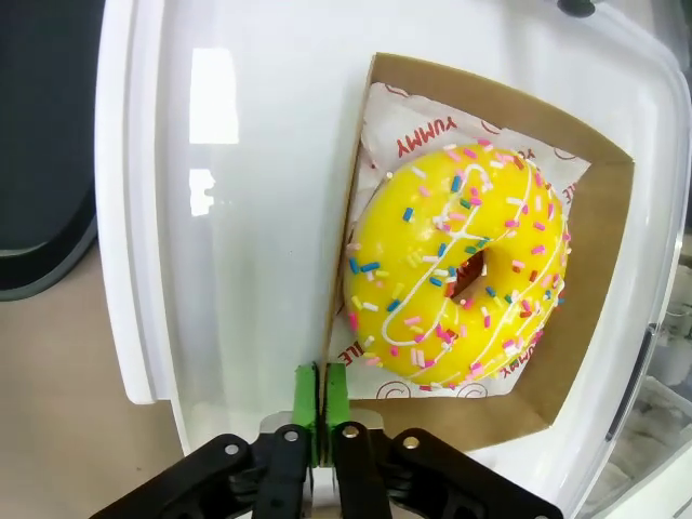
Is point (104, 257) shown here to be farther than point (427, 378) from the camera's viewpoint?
No

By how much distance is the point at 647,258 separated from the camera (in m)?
0.21

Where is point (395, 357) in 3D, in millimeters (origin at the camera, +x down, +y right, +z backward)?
(31, 17, -131)

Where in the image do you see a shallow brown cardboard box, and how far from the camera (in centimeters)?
(606, 249), 15.0 centimeters

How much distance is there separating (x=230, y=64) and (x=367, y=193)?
65 millimetres

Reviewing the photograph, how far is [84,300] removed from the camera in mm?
130

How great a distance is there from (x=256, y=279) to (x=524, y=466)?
230mm

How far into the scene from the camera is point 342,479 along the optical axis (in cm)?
8.4

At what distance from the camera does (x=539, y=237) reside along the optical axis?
125mm

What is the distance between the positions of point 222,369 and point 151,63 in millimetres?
113

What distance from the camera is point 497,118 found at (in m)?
0.14

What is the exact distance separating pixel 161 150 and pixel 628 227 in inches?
9.83

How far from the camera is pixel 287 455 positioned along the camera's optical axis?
0.307 feet

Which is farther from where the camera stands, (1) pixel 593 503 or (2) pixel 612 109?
(1) pixel 593 503

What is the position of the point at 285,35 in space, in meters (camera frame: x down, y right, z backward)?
(-0.079, -0.021, -0.116)

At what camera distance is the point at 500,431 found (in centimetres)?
16.9

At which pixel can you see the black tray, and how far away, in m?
[43,142], 0.108 m

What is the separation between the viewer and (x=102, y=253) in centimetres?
10.3
